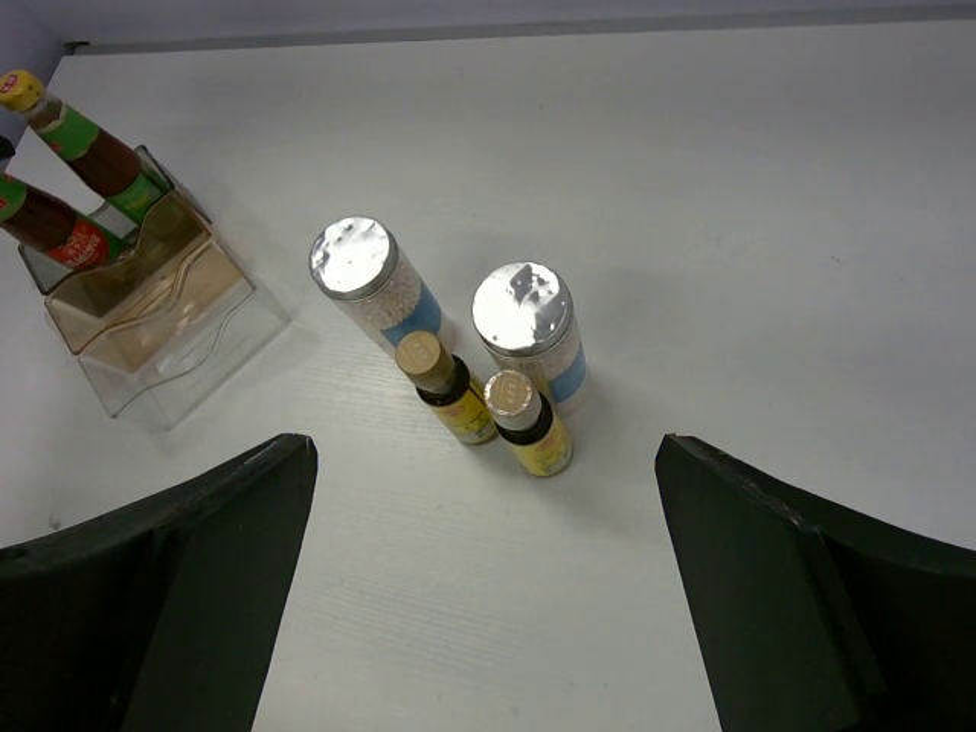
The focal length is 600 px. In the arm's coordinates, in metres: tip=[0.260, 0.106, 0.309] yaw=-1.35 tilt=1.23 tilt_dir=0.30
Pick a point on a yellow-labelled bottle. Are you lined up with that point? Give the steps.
Yellow-labelled bottle: pixel (449, 389)
Going straight down, the gripper lands at: (582, 543)
Gap right in the picture ≈ -0.068 m
Gap up in the picture ≈ 0.084 m
Picture right, in the arm's axes = (cos(yaw), sin(yaw)) = (cos(-1.35), sin(-1.35)) = (0.219, -0.976)
Picture up, in the arm's axes = (-sin(yaw), cos(yaw)) = (0.976, 0.219)
Move = gap right × picture right + gap up × picture up = -0.068 × (0.219, -0.976) + 0.084 × (0.976, 0.219) = (0.067, 0.085) m
New position = tip + move = (0.260, 0.106) + (0.067, 0.085) = (0.327, 0.191) m
Length of the move = √(0.067² + 0.085²) = 0.108 m
Lined up (within 0.02 m)? 0.108 ≥ 0.02, so no
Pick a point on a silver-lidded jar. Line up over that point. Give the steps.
Silver-lidded jar: pixel (523, 313)
Going straight down, the gripper lands at: (582, 543)
Gap right in the picture ≈ -0.015 m
Gap up in the picture ≈ 0.114 m
Picture right, in the arm's axes = (cos(yaw), sin(yaw)) = (cos(-1.35), sin(-1.35)) = (0.219, -0.976)
Picture up, in the arm's axes = (-sin(yaw), cos(yaw)) = (0.976, 0.219)
Move = gap right × picture right + gap up × picture up = -0.015 × (0.219, -0.976) + 0.114 × (0.976, 0.219) = (0.108, 0.040) m
New position = tip + move = (0.260, 0.106) + (0.108, 0.040) = (0.368, 0.146) m
Length of the move = √(0.108² + 0.040²) = 0.115 m
Already lined up (within 0.02 m)? 0.115 ≥ 0.02, so no
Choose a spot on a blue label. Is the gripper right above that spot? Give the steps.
Blue label: pixel (424, 311)
Going straight down, the gripper lands at: (582, 543)
Gap right in the picture ≈ -0.100 m
Gap up in the picture ≈ 0.159 m
Picture right, in the arm's axes = (cos(yaw), sin(yaw)) = (cos(-1.35), sin(-1.35)) = (0.219, -0.976)
Picture up, in the arm's axes = (-sin(yaw), cos(yaw)) = (0.976, 0.219)
Move = gap right × picture right + gap up × picture up = -0.100 × (0.219, -0.976) + 0.159 × (0.976, 0.219) = (0.133, 0.132) m
New position = tip + move = (0.260, 0.106) + (0.133, 0.132) = (0.393, 0.238) m
Length of the move = √(0.133² + 0.132²) = 0.187 m
Lined up (within 0.02 m)? 0.187 ≥ 0.02, so no
